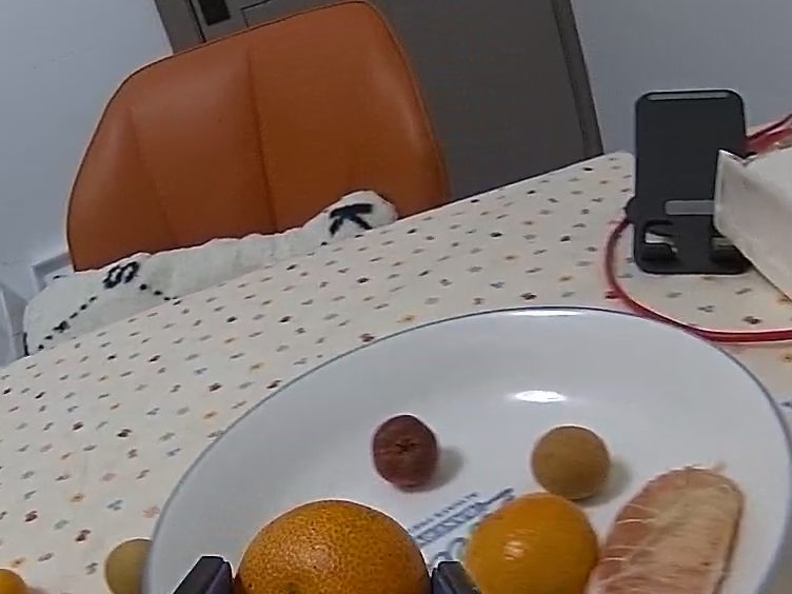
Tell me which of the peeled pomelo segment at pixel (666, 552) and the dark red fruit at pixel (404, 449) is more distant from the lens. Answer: the dark red fruit
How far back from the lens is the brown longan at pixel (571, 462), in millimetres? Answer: around 249 millimetres
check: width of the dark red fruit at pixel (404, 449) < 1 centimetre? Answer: nope
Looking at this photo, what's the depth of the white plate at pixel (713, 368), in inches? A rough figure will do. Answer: around 10 inches
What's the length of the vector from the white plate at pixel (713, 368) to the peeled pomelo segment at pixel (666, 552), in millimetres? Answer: around 80 millimetres
